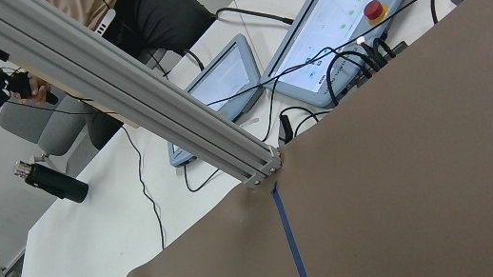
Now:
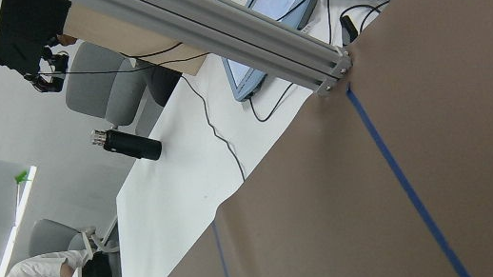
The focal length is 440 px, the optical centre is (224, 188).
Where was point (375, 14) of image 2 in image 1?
[312, 121]
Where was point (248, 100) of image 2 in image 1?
[183, 167]
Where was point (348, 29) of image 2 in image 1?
[285, 128]
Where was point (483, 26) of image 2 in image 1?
[398, 164]
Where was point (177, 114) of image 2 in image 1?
[111, 161]
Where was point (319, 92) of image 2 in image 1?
[247, 184]
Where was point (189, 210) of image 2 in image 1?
[101, 264]
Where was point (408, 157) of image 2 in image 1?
[316, 269]
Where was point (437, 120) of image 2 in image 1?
[347, 240]
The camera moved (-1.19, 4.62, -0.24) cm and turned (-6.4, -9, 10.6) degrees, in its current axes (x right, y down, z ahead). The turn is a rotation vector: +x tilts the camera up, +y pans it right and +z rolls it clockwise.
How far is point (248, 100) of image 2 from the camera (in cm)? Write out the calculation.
Same point in image 1: (183, 167)
Lens distortion: small
Corrected for the turn = (183, 167) rotated by (6.4, 9, -10.6) degrees = (244, 119)
Shift in y = 119 - 100 = 19 px
Pixels from centre = 119 - 188 = -69 px
Depth = (focal length * move down - pixels from centre * move ahead) / shift = (440 * 4.62 - (-69) * (-0.24)) / 19 = (2032.8 - 16.56) / 19 = 2016.24 / 19 = 106.1 cm
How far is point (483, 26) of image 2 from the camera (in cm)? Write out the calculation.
Same point in image 1: (398, 164)
Lens distortion: small
Corrected for the turn = (398, 164) rotated by (6.4, 9, -10.6) degrees = (474, 69)
Shift in y = 69 - 26 = 43 px
Pixels from centre = 69 - 188 = -119 px
Depth = (focal length * move down - pixels from centre * move ahead) / shift = (440 * 4.62 - (-119) * (-0.24)) / 43 = (2032.8 - 28.56) / 43 = 2004.24 / 43 = 46.6 cm
